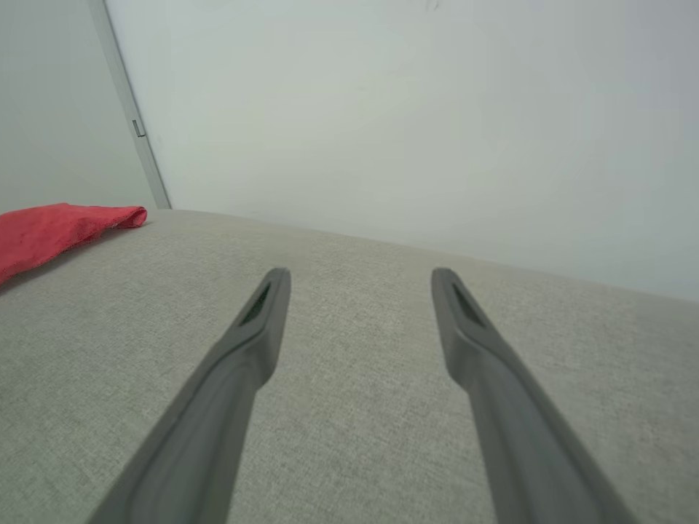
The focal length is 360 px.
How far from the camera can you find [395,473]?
16.9 cm

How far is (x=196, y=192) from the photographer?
2.694 feet

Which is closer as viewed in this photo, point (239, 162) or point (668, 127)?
point (668, 127)

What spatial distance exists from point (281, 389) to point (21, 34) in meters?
0.788

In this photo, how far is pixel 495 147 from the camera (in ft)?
1.505

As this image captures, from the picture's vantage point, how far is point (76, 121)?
0.679 metres

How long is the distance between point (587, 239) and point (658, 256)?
8.0cm

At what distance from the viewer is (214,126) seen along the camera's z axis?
698 mm

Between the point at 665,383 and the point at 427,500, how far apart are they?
0.543 ft

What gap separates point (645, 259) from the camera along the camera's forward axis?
0.423 m

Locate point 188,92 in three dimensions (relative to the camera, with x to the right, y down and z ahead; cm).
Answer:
(-31.8, -33.6, 69.2)

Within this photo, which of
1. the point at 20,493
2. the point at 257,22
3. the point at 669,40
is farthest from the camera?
the point at 257,22

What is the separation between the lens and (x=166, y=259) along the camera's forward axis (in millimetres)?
396

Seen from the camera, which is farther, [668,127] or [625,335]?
[668,127]

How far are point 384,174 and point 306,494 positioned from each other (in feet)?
1.547

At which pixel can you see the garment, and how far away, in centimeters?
[22, 236], 38.0 centimeters

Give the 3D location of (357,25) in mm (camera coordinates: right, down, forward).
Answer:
(11, -328, 481)

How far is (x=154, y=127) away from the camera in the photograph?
2.595 ft
